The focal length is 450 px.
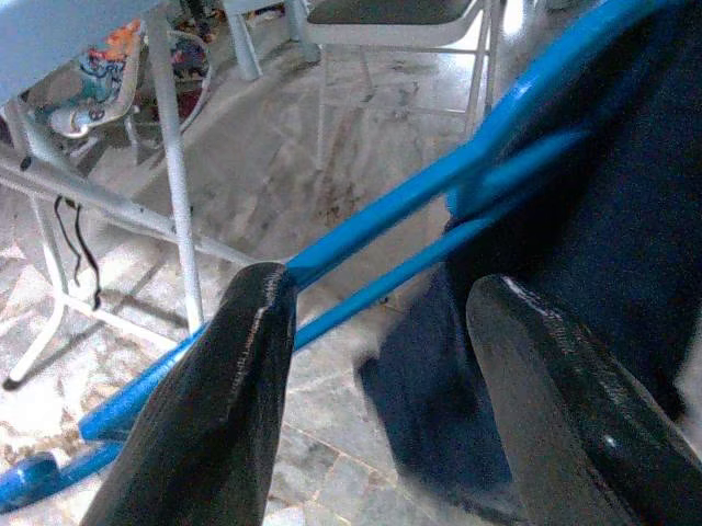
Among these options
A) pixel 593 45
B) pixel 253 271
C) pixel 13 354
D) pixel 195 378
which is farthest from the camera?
pixel 13 354

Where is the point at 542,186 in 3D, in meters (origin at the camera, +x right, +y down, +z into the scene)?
(0.059, -0.023, 0.137)

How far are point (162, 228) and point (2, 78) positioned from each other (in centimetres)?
44.3

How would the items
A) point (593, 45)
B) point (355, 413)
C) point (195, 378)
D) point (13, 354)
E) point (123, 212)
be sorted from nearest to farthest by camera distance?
point (195, 378), point (593, 45), point (123, 212), point (355, 413), point (13, 354)

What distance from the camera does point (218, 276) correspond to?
109.3 cm

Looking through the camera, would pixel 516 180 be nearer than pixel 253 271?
No

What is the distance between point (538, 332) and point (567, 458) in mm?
19

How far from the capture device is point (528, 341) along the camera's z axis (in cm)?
7.3

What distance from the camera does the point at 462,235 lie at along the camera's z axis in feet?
0.46

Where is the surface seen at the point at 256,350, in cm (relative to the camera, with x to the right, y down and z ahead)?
(-1.5, 1.3, 6.7)

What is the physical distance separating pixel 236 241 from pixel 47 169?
614 mm

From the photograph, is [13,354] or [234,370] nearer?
[234,370]

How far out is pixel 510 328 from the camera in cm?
7.9

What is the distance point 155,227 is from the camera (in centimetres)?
69.3

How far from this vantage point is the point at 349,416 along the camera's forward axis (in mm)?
840

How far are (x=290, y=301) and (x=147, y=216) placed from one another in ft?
2.15

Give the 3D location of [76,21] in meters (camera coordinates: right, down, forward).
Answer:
(-0.191, -0.166, 0.303)

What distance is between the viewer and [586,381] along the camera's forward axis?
2.45 inches

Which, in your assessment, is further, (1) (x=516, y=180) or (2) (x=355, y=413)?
(2) (x=355, y=413)

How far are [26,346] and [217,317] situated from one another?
4.082 ft

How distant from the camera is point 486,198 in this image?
0.13m

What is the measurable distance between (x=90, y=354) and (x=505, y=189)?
1.11 meters

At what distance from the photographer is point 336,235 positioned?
0.366ft
